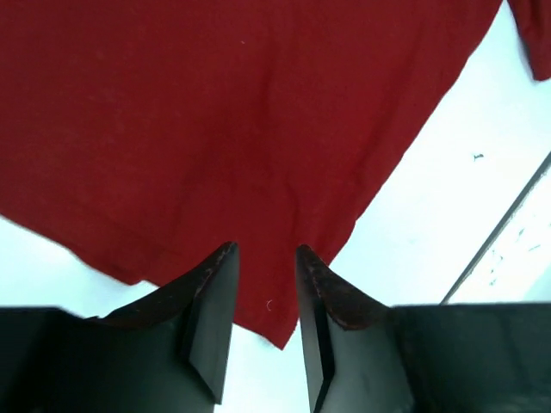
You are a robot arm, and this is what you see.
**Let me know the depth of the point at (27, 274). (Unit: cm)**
It's roughly 24 cm from the lens.

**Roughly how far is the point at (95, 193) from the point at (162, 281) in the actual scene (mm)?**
They're about 81 mm apart.

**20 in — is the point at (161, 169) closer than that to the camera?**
Yes

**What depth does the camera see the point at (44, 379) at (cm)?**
3 cm or so.

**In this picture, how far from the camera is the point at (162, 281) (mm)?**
Approximately 260 mm.

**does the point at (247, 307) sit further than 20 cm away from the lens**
Yes

